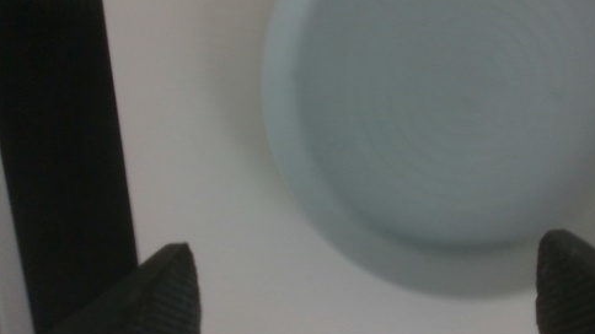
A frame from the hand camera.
(1) how far ahead of the gripper tips is the grey bowl @ 476,91 along its axis
[A] 14.6 centimetres
[B] 9.7 centimetres
Solution: [A]
(2) In the left-right direction, how far is the grey bowl @ 476,91 from the fingers?
[A] left by 5.3 centimetres
[B] right by 5.3 centimetres
Solution: [B]
